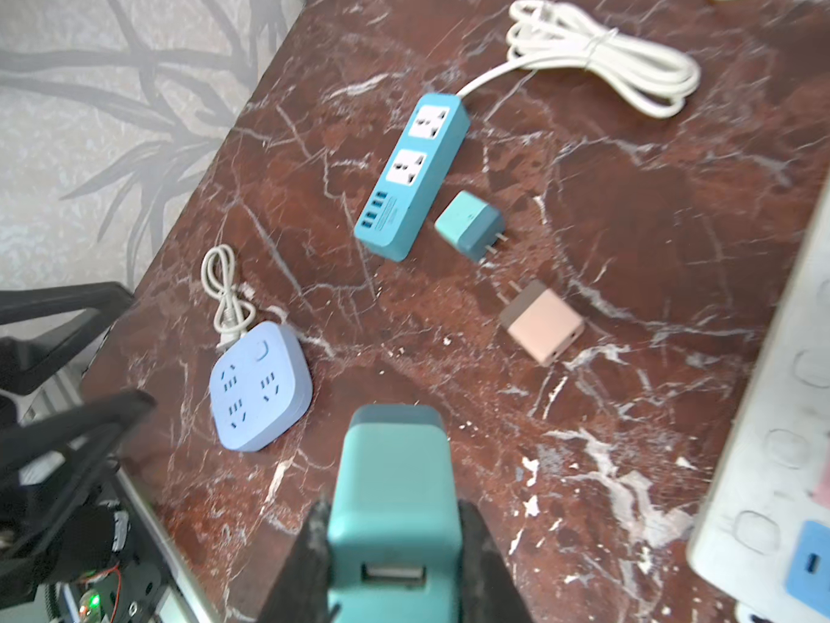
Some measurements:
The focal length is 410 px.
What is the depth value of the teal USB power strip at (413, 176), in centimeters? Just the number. 39.4
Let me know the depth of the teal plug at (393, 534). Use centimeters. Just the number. 7.7
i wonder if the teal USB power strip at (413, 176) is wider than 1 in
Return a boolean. True
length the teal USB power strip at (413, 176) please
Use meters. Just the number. 0.165
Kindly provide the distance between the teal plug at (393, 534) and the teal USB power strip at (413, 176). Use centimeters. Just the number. 34.7
